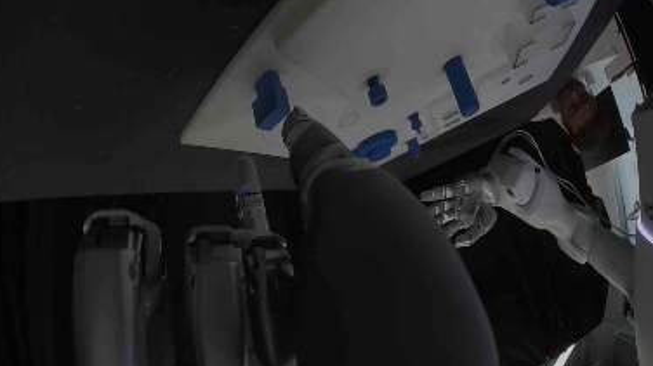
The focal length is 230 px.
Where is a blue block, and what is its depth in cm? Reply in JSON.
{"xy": [271, 106], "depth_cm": 13.6}
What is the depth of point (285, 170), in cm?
33.7
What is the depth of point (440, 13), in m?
0.105
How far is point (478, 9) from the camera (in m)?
0.106
